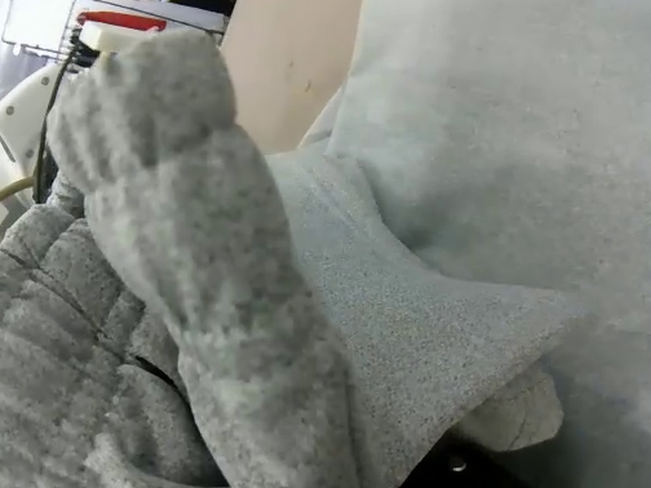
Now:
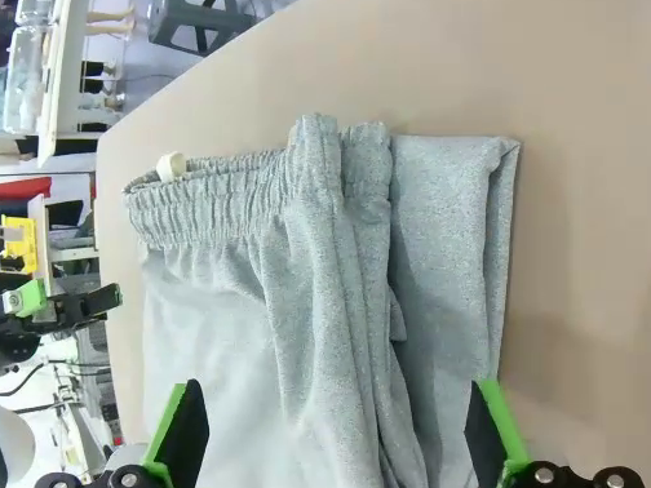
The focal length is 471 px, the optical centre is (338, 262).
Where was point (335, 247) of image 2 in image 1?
moved
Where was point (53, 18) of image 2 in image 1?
out of view
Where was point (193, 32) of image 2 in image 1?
out of view
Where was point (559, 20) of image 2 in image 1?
out of view
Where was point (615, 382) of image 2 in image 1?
out of view
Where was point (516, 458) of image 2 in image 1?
on the gripper
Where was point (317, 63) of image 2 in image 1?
out of view
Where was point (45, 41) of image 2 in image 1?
out of view
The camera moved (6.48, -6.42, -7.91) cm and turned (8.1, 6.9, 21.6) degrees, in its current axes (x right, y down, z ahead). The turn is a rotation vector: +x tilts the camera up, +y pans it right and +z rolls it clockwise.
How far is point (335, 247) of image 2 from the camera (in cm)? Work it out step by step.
Match in image 1: it moved, so can't triangulate
Estimated depth ≈ 20.4 cm
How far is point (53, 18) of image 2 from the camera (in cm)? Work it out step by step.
Match in image 1: out of view, so can't triangulate
Estimated depth ≈ 141.5 cm
